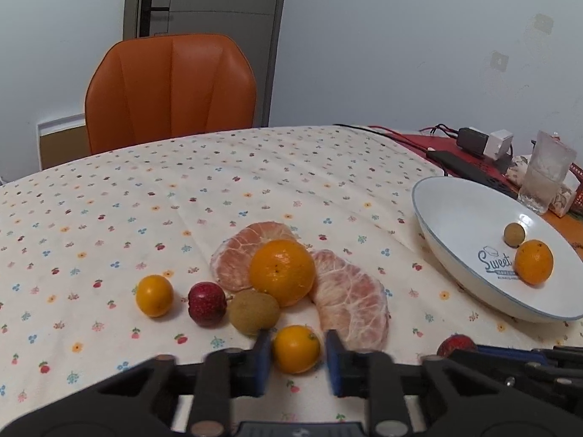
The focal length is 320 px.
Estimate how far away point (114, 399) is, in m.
0.062
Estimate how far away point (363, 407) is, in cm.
14.7
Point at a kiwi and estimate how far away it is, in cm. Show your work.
Location: (254, 313)
Endpoints: (235, 294), (270, 328)
Apparent size = √((270 − 235)² + (328 − 294)²) = 49 px
Actual size ≈ 2.7 cm
Depth = focal length × actual size ÷ apparent size = 320 × 2.7 ÷ 49 = 17.6 cm
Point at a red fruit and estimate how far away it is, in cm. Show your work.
Location: (206, 303)
Endpoints: (207, 281), (207, 327)
Apparent size = 327 − 281 = 46 px
Actual size ≈ 2.5 cm
Depth = focal length × actual size ÷ apparent size = 320 × 2.5 ÷ 46 = 17.4 cm
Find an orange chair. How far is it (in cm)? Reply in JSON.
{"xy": [170, 90], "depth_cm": 73.7}
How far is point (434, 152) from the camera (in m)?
0.484
